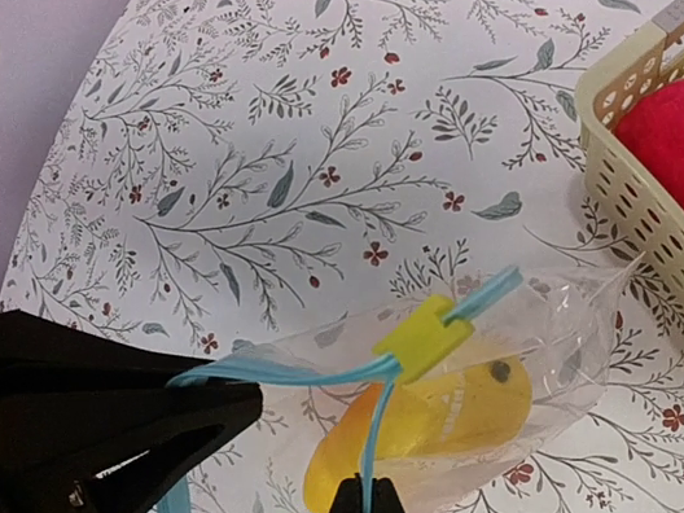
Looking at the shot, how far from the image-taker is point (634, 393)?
18.3cm

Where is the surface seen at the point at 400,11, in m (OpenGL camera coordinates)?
(0.042, 0.184, -0.294)

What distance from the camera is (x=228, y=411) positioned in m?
0.121

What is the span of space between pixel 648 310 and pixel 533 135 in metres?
0.118

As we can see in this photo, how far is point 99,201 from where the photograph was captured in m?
0.390

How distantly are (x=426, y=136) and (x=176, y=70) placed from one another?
0.886ft

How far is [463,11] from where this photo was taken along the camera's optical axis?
0.273 metres

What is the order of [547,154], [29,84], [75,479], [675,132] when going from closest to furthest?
[75,479] < [675,132] < [547,154] < [29,84]

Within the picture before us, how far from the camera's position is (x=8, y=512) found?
0.065 metres

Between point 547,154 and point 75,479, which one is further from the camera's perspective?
point 547,154

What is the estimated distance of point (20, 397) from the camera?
0.265ft

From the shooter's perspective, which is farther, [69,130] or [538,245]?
[69,130]

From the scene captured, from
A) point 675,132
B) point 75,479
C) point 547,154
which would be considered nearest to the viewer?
point 75,479

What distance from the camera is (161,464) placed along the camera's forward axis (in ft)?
0.382

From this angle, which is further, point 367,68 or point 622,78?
point 367,68

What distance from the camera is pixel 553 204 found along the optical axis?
222 millimetres

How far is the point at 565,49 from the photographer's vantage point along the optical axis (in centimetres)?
23.7

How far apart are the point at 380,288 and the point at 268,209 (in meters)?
0.099

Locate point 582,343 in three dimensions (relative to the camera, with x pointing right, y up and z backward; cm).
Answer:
(12.0, -4.3, -19.6)

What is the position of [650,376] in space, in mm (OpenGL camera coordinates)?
(157, -60, -181)

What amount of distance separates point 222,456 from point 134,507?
6.88 inches

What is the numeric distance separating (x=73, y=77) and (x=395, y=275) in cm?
55.1

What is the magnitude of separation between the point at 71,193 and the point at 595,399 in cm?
50.1
